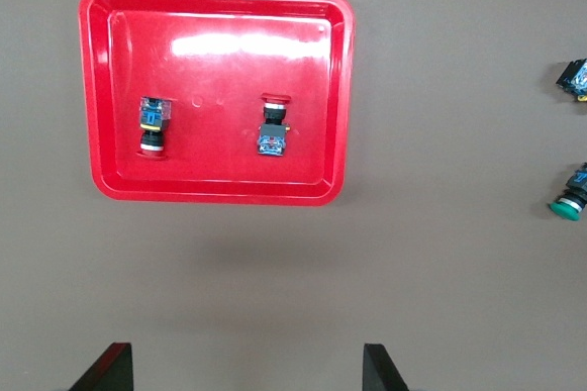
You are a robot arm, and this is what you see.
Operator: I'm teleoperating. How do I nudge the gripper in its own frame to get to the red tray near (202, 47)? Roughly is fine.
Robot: Left by 0.08m / up by 0.23m / forward by 0.36m
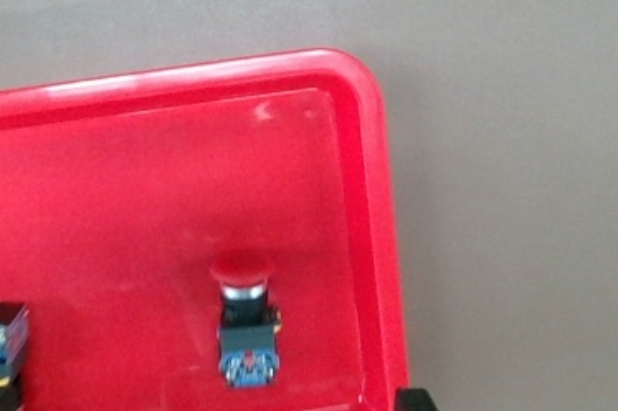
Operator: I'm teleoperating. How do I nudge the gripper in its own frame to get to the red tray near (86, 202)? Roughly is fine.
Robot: Left by 0.09m / up by 0.02m / forward by 0.23m
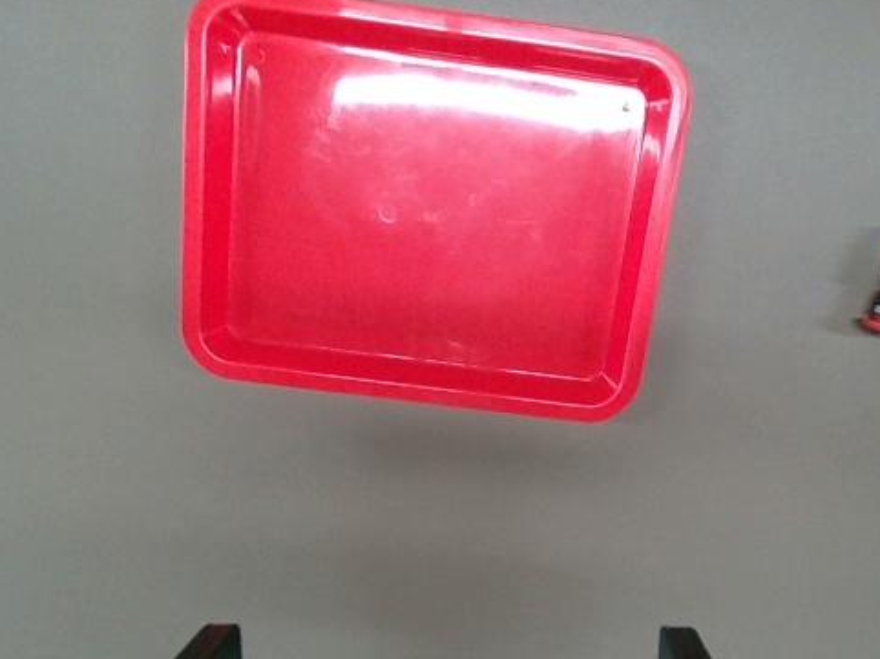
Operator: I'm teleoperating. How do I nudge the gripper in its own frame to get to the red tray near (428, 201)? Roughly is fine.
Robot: Left by 0.04m / up by 0.16m / forward by 0.36m
